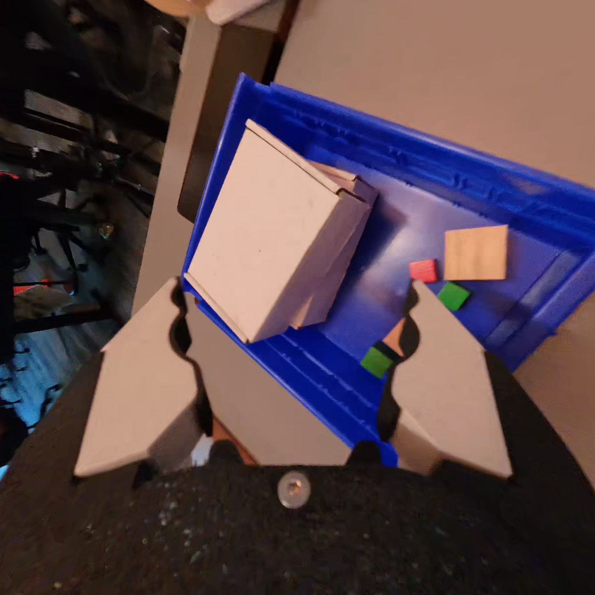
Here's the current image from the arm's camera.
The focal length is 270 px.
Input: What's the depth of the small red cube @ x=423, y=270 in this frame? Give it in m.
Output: About 0.244 m
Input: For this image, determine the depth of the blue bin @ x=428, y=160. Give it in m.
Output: About 0.185 m
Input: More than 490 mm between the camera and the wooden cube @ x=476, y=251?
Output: No
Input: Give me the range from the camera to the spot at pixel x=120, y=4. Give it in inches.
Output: About 61.2 in
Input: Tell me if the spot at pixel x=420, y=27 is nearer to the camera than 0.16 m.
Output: No
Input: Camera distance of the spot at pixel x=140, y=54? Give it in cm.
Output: About 151.3 cm
